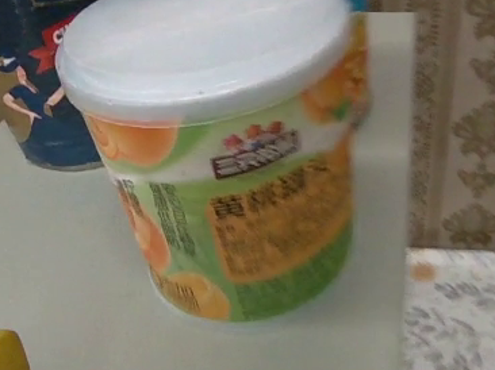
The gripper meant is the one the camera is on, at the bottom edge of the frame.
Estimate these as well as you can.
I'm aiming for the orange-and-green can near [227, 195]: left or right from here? left
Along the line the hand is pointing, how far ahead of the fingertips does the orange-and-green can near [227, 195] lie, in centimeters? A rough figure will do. 4
